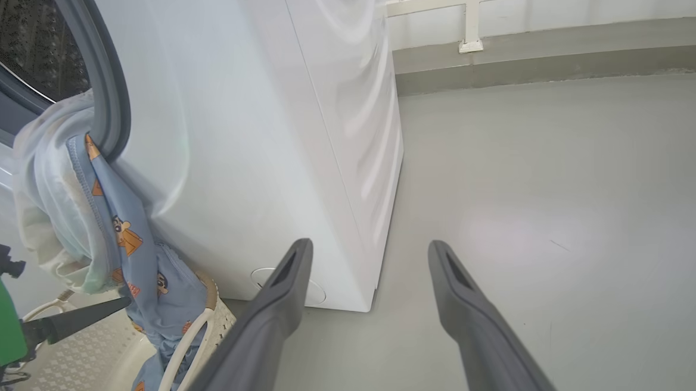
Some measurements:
Query: What is the depth value of pixel 685,233 in millimetres? Leave out the unit.
Result: 383
Query: Tell me which of pixel 314,85 and pixel 375,359 sits nearer to the lens.
Result: pixel 314,85
Query: Pixel 443,38 nearer to the lens than pixel 669,291? (yes/no)
Result: no
Query: how far away is pixel 65,52 from the camera in this shot
Answer in millimetres. Leave out the unit.
Result: 500
Query: From the camera, how far is pixel 344,172 in millimetres? Leave out the unit.
Result: 306
Query: Pixel 669,291 from pixel 314,85, distance in millimetres? Leave out the unit.
Result: 492
